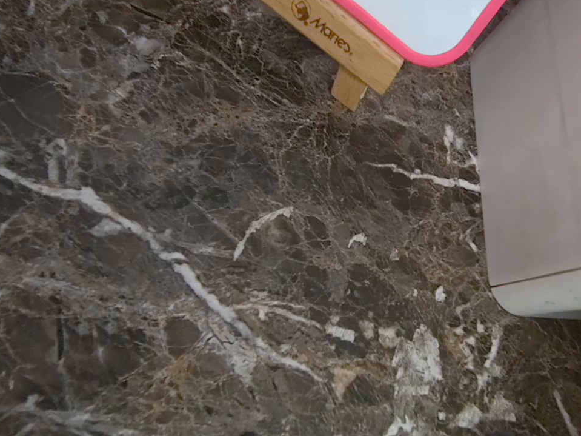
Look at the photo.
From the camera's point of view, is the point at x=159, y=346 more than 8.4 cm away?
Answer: yes
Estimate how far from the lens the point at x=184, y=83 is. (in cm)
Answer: 24.4 cm
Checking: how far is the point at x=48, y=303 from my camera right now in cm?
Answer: 20.7 cm
